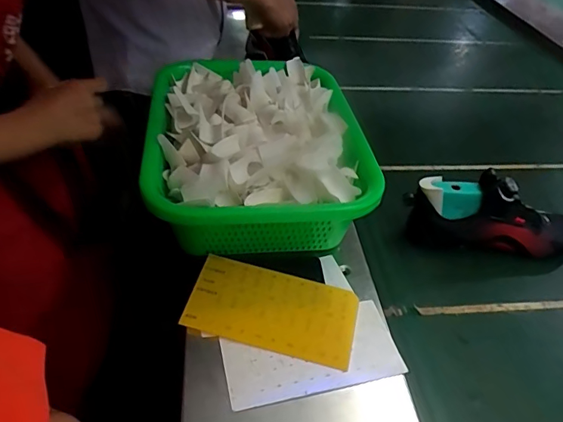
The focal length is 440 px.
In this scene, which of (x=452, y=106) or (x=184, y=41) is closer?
(x=184, y=41)

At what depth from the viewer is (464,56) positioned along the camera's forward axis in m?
1.279

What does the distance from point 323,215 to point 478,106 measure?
30.23 inches

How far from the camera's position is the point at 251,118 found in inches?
24.08

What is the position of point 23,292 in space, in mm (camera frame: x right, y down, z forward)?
(-307, 98, 523)

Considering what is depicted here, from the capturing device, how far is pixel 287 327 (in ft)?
1.627

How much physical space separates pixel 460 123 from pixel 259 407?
36.04 inches

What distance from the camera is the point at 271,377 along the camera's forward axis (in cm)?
46.0

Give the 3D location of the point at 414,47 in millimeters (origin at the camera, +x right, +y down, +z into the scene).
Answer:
(373, -458, 1236)

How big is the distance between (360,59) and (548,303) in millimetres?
822

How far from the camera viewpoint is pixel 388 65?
4.067ft

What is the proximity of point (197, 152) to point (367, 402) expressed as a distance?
0.351 meters

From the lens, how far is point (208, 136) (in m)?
0.603

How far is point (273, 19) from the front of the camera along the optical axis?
892mm

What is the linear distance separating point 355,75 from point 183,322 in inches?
36.39

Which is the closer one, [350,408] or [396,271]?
[350,408]

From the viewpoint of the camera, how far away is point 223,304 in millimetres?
508

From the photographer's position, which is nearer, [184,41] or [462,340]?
[462,340]

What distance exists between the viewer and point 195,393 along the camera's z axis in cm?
44.5

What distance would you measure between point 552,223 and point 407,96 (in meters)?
0.537

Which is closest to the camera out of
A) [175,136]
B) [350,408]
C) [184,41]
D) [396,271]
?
[350,408]

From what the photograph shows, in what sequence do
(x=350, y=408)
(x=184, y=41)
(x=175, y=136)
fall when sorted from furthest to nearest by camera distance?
(x=184, y=41) → (x=175, y=136) → (x=350, y=408)

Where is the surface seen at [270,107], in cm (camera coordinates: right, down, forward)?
(-1.6, -14.7, 62.3)
